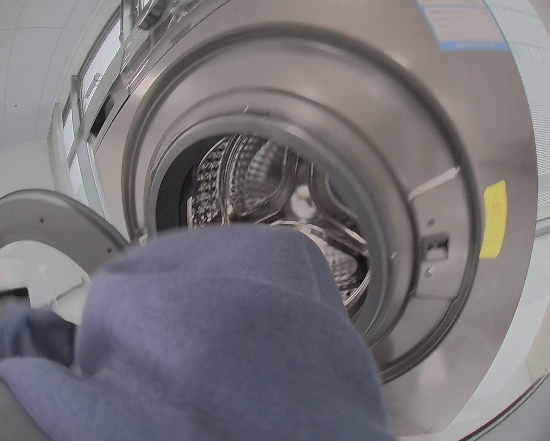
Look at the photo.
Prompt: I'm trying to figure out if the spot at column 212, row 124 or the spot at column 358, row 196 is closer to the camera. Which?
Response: the spot at column 358, row 196

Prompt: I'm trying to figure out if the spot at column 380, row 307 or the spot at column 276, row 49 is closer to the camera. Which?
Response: the spot at column 276, row 49

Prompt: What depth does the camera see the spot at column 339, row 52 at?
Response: 10.3 cm

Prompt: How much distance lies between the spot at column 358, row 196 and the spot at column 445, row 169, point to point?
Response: 6.6 cm

